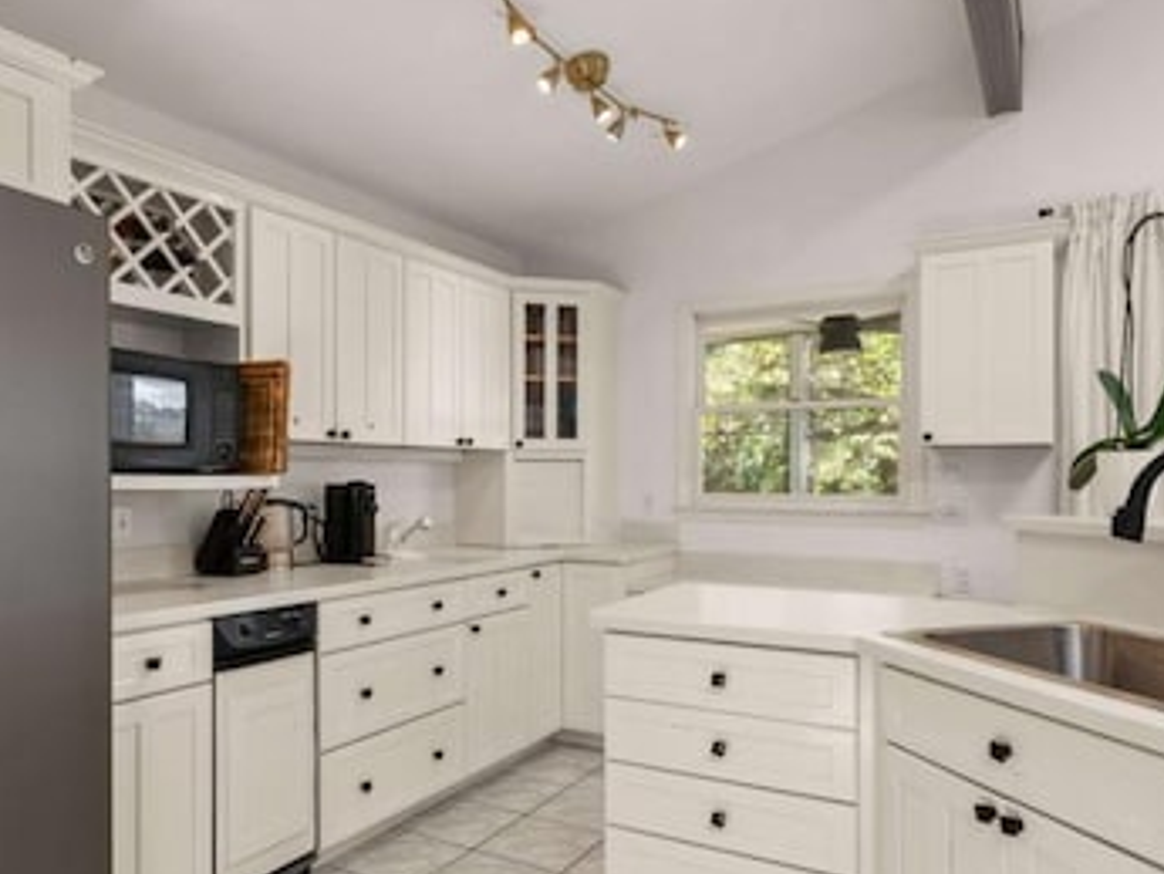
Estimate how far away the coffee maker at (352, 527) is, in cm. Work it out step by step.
Endpoints: (349, 480), (349, 564)
Real span: about 34.8 cm
Span in the image = 564 - 480 = 84 px
Focal length: about 850 px
Distance from the camera = focal length * real span / span in the image = 850 * 34.8 / 84 = 352.1 cm
